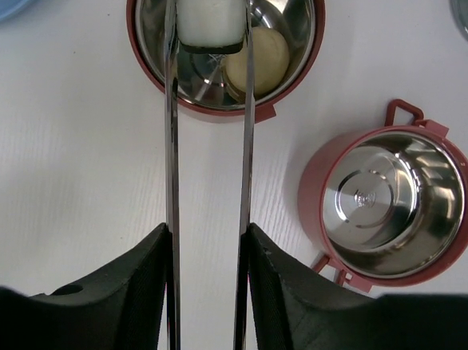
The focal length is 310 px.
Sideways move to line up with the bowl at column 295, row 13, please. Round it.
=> right: 0.07 meters
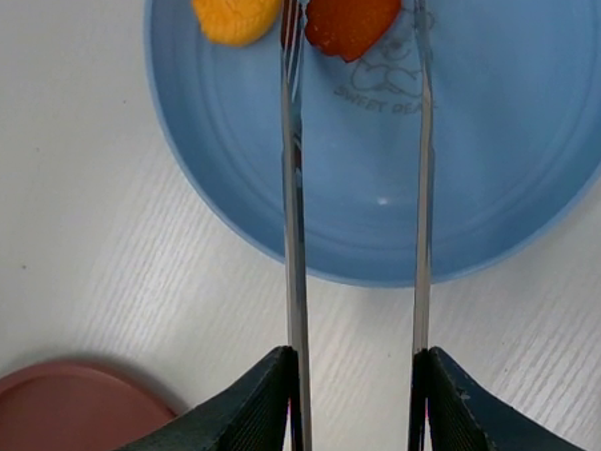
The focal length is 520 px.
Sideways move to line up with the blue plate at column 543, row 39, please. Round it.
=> right: 0.08 meters
